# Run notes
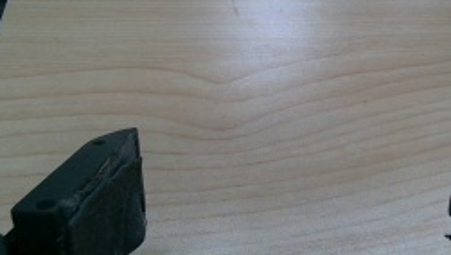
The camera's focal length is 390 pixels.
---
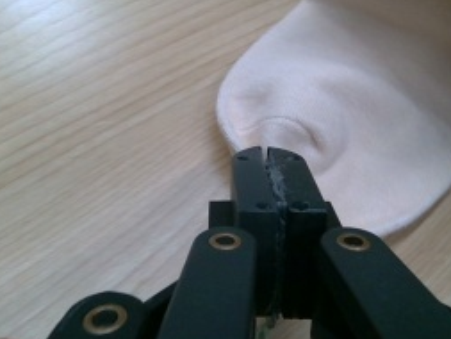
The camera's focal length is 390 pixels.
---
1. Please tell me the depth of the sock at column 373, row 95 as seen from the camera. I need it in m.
0.130 metres
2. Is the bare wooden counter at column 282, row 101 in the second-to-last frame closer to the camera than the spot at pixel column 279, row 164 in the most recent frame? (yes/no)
No
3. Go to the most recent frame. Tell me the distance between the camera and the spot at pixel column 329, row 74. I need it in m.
0.131 metres
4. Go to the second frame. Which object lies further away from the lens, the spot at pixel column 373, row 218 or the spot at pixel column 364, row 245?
The spot at pixel column 373, row 218
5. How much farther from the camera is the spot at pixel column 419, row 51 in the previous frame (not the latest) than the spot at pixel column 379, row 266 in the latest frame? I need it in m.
0.121 metres
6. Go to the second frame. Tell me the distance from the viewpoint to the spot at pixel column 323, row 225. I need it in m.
0.075 metres
